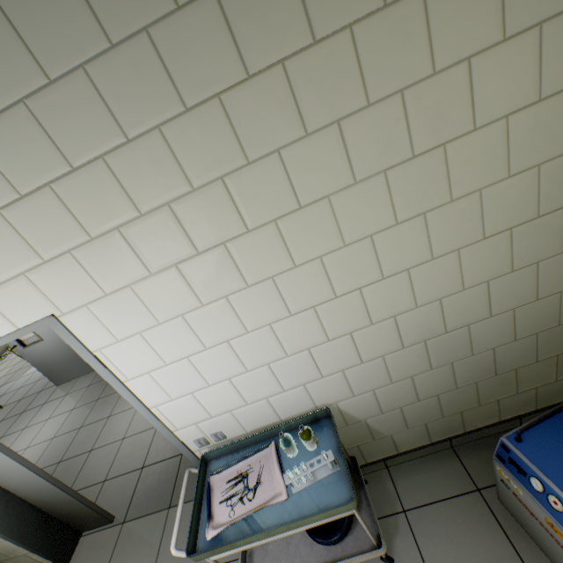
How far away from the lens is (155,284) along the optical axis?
4.39 ft

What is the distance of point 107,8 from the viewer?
89 cm

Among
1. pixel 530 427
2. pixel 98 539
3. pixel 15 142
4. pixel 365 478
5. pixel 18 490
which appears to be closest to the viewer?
pixel 15 142

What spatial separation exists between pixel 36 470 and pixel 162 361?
1.89 m

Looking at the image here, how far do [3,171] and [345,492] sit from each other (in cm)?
205

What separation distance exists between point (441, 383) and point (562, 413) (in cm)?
55

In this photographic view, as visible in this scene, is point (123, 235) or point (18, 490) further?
point (18, 490)

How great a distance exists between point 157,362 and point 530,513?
205cm

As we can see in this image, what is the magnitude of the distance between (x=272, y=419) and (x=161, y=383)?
2.41 feet

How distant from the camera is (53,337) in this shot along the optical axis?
5.09 metres

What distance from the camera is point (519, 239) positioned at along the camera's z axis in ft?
4.47

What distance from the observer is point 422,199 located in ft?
4.06

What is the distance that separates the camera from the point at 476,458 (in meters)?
1.98

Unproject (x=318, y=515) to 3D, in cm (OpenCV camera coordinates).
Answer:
(18, 110, 133)

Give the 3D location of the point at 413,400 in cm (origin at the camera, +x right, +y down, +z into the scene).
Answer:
(87, 78, 185)

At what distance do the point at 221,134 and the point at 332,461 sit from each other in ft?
5.58

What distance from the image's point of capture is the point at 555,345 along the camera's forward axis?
1711mm

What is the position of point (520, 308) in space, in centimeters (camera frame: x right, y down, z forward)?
(132, 15, 156)

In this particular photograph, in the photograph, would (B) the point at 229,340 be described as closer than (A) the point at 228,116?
No

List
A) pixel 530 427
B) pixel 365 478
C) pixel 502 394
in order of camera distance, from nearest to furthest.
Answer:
pixel 530 427 < pixel 502 394 < pixel 365 478

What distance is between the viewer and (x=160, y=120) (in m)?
1.04

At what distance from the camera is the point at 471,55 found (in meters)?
1.01

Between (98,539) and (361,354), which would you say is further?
(98,539)
